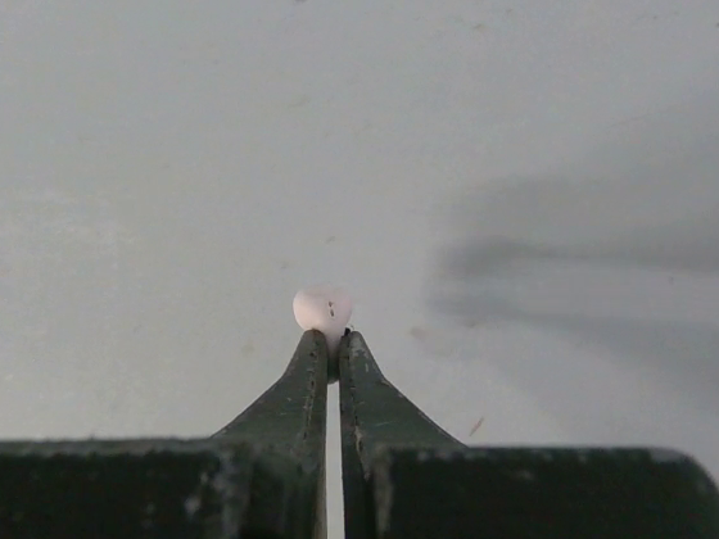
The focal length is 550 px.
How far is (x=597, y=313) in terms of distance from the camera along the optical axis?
16.9cm

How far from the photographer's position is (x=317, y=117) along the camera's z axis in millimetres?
175

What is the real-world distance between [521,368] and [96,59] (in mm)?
178

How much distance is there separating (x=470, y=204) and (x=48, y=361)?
0.603ft

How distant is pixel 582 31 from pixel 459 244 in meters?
0.068

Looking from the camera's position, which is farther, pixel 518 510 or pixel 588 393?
pixel 588 393

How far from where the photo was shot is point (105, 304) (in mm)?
212

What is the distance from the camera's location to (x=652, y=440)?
0.174 m

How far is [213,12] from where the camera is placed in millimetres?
175

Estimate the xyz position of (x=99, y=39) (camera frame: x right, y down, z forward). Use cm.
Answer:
(-9.0, -7.9, 18.7)

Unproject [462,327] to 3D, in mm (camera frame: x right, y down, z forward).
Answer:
(33, 19, 180)

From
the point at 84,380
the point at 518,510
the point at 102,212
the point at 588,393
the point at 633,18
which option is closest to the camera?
the point at 518,510

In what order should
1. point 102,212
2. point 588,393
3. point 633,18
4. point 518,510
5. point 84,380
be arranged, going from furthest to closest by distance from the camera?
point 84,380, point 102,212, point 588,393, point 633,18, point 518,510

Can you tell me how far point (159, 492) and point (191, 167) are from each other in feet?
0.563

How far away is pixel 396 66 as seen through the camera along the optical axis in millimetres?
166

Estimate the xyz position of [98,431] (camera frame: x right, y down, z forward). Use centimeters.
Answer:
(-11.1, 6.9, 22.8)

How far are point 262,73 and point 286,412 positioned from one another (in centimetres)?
12.4

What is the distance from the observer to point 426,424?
0.279 feet

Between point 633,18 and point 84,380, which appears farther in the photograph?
point 84,380

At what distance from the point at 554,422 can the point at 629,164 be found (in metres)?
0.083

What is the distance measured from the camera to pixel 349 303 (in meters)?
0.148

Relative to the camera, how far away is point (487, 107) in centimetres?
16.3
